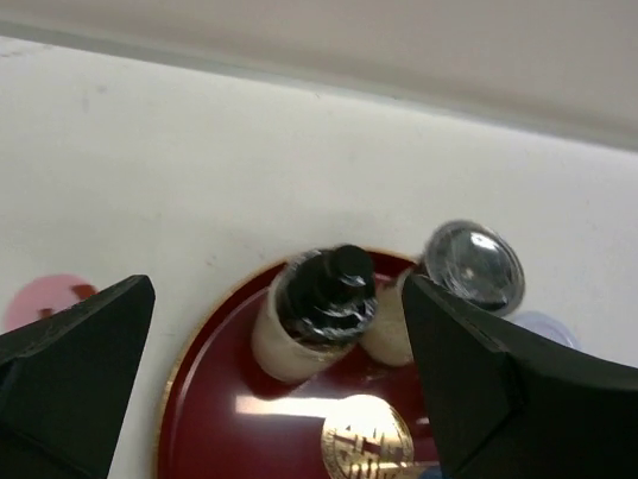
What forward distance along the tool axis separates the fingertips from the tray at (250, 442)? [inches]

0.4

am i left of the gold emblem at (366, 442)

Yes

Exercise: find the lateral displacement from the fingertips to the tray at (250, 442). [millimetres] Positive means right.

-23

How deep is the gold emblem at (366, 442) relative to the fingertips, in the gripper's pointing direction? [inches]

0.6

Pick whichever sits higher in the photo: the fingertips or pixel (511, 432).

The fingertips

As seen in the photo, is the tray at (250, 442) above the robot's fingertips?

No

